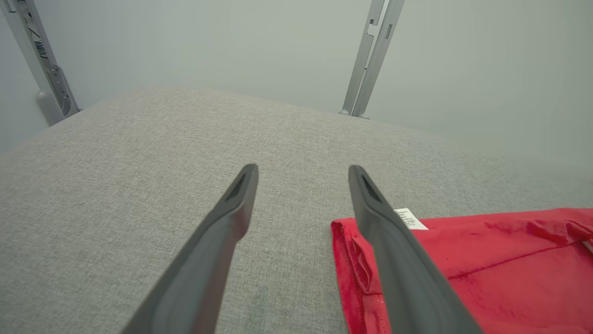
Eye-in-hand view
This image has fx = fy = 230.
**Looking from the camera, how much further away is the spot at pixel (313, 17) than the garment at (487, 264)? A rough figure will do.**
41 centimetres

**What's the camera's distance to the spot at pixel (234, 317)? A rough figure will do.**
14 centimetres

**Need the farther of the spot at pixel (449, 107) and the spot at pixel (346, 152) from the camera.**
the spot at pixel (449, 107)

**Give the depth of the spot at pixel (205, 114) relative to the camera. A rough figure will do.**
33 centimetres

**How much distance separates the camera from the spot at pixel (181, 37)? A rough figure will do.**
66 centimetres

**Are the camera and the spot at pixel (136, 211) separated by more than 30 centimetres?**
no

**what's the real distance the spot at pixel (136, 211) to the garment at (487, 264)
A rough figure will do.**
30 centimetres

